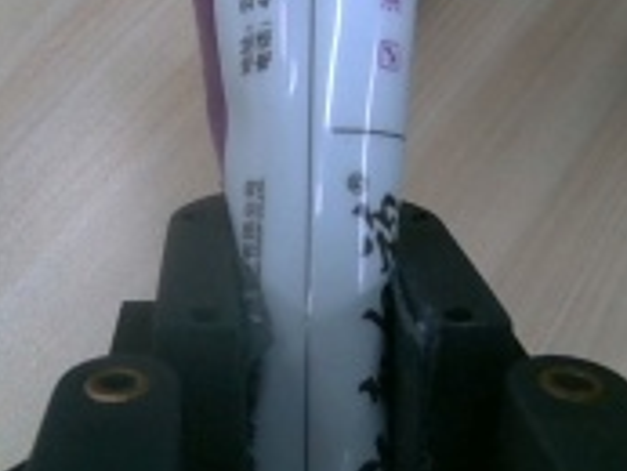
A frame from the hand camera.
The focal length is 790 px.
The spot at (x=454, y=128) sits 0.203 meters from the camera.
Seen from the camera, the white tube at pixel (x=320, y=63) lies at a depth of 0.076 meters.
The picture puts the spot at (x=342, y=34) at a depth of 0.076 meters.
The spot at (x=317, y=63) has a depth from the camera of 0.076 meters.
The nearer to the camera, of the spot at (x=128, y=1) and the spot at (x=306, y=132), is the spot at (x=306, y=132).
The distance from the camera to the spot at (x=607, y=12) comes out to 0.227 meters.
From the white tube at pixel (x=320, y=63) to the spot at (x=306, y=132) it is 0.007 meters.
